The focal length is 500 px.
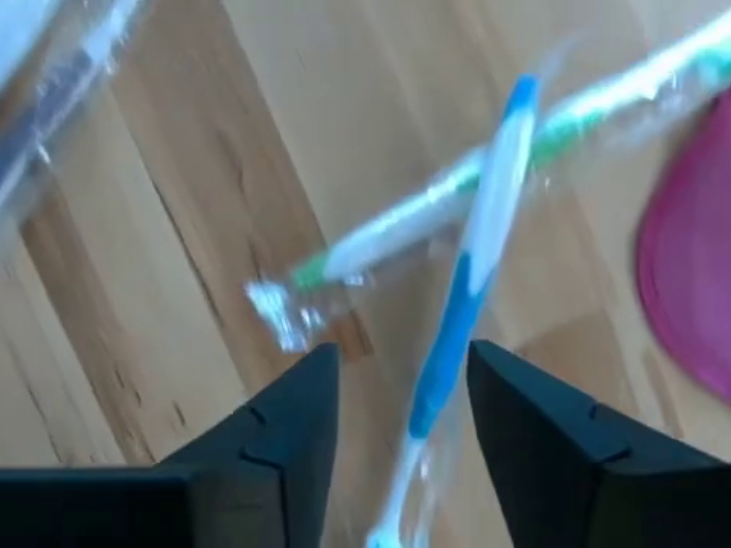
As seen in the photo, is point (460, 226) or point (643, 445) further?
point (460, 226)

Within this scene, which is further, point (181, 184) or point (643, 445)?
point (181, 184)

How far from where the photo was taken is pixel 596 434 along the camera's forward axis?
0.065 meters

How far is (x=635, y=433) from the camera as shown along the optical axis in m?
0.065

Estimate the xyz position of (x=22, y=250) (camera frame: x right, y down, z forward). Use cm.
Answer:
(-10.7, -0.7, 15.3)

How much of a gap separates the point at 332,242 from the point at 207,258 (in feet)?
0.134

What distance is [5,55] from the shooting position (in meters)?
0.148

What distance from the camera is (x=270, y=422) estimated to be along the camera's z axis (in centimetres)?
6.8

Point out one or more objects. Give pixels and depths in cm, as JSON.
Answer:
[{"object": "blue toothbrush", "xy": [466, 289], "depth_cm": 14.5}]

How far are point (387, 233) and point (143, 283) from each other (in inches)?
3.18

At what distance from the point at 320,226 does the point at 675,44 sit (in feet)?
0.478

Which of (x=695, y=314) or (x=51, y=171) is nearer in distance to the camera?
(x=51, y=171)

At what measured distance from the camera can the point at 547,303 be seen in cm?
17.5

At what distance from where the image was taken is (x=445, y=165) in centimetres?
16.9

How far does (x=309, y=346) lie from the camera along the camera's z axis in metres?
0.165

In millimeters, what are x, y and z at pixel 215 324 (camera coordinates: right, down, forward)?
(-49, 17, 161)

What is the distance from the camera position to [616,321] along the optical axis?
17.8 centimetres

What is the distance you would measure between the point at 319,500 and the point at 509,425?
3.4 cm
